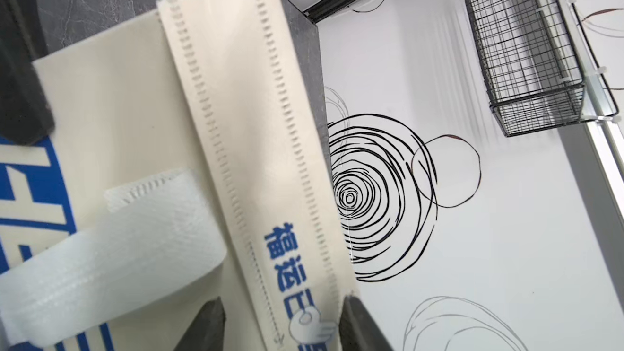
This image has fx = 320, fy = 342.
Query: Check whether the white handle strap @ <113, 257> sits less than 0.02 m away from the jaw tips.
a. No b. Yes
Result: a. No
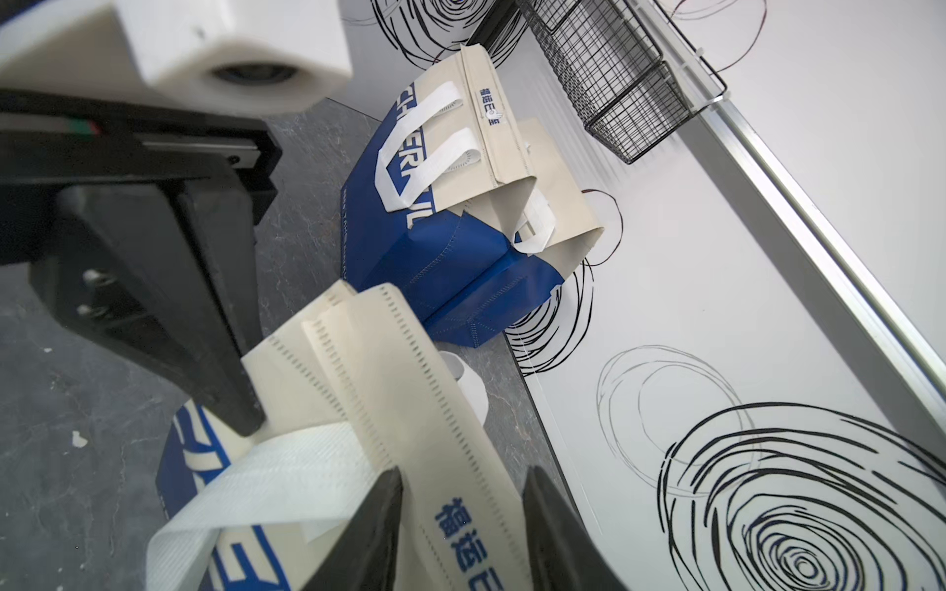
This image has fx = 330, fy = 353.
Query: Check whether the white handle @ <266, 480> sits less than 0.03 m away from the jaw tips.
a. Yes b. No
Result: b. No
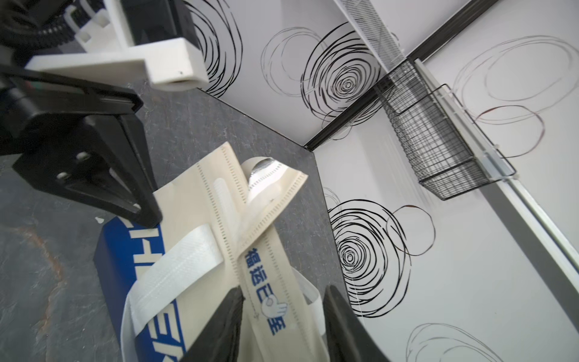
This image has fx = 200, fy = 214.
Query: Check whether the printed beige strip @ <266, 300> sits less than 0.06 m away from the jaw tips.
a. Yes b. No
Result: a. Yes
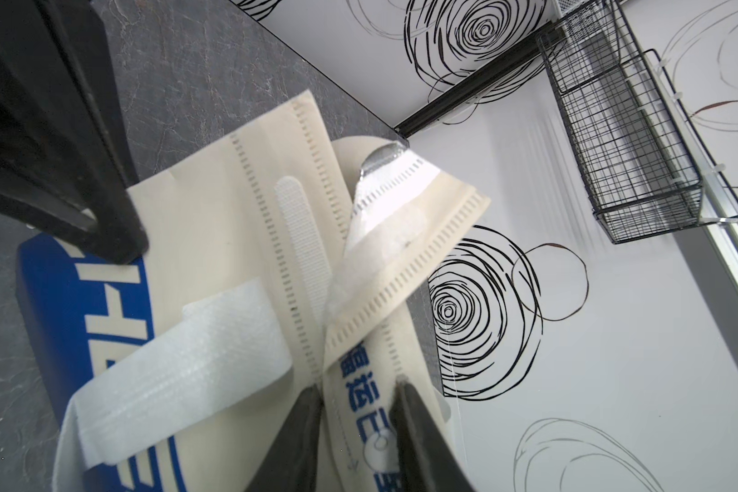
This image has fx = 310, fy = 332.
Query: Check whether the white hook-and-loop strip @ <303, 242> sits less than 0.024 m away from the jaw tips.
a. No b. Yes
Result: a. No
